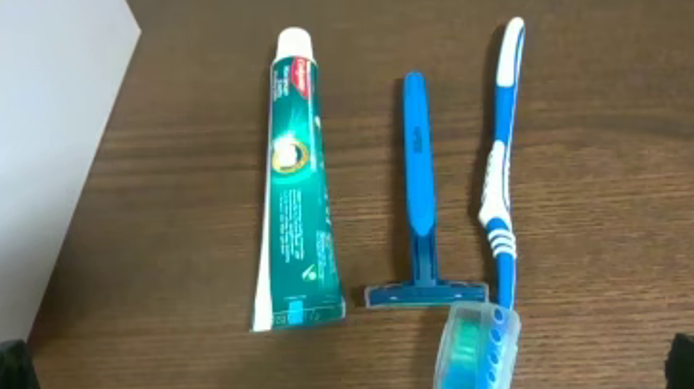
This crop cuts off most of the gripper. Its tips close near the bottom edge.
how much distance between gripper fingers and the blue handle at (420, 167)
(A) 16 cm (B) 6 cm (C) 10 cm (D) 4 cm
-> (A)
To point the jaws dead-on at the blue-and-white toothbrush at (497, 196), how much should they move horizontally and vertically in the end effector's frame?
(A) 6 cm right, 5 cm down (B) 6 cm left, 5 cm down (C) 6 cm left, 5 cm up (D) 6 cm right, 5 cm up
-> (A)
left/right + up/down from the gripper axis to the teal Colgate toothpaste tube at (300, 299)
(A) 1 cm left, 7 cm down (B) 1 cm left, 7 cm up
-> (A)
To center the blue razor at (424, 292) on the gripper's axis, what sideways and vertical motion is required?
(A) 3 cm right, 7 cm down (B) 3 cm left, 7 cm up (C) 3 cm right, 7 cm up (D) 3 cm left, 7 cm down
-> (A)
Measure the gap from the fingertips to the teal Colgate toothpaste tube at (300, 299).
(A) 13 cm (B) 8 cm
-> (A)
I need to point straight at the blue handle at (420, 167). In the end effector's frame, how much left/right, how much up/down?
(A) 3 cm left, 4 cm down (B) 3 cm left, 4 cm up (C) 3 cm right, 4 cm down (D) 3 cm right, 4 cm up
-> (C)
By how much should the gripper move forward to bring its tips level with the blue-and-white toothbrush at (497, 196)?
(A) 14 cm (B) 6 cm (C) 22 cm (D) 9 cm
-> (A)
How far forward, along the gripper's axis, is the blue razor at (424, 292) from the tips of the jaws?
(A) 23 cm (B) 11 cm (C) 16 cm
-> (B)
